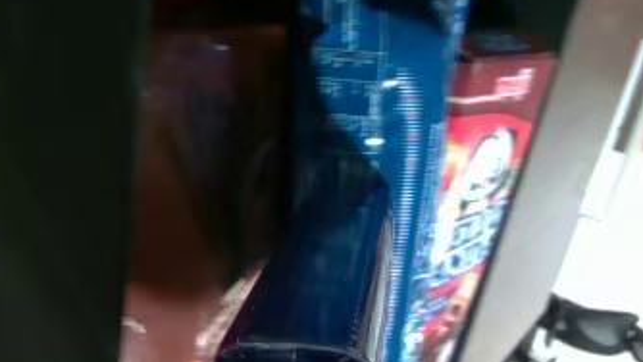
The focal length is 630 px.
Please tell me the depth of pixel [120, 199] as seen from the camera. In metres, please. 0.102 m
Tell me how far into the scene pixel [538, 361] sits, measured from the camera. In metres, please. 3.341 m
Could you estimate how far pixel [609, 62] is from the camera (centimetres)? 71.5 cm
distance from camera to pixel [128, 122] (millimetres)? 97 mm
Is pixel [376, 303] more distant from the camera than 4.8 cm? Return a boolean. true
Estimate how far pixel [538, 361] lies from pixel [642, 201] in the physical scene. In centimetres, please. 98.4 cm
